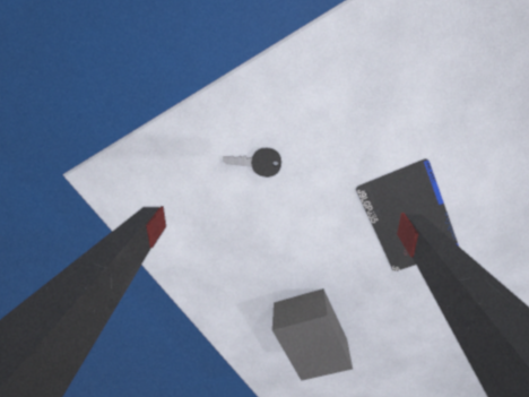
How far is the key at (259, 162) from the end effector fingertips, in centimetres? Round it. 8
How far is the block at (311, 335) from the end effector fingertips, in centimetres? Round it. 16
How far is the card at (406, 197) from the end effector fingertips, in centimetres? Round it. 13
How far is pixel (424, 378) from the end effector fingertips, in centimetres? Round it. 28
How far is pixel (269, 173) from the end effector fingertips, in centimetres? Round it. 8
